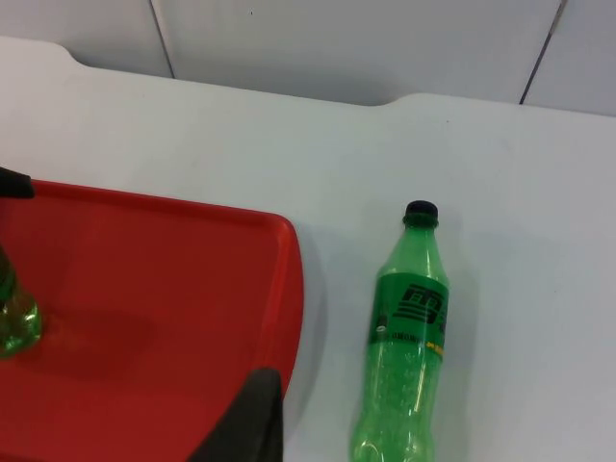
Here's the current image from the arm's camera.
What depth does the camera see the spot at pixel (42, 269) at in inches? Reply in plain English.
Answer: It's 21.6 inches away.
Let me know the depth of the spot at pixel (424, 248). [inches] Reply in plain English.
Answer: It's roughly 19.7 inches from the lens.
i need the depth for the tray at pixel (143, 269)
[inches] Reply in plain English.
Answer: Roughly 21.5 inches.
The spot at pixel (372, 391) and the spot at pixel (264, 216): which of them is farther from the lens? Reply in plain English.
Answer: The spot at pixel (264, 216) lies farther out.
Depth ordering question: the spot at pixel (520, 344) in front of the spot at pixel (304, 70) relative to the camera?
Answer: yes
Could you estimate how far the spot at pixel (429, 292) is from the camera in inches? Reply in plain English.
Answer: I'd say 18.5 inches.
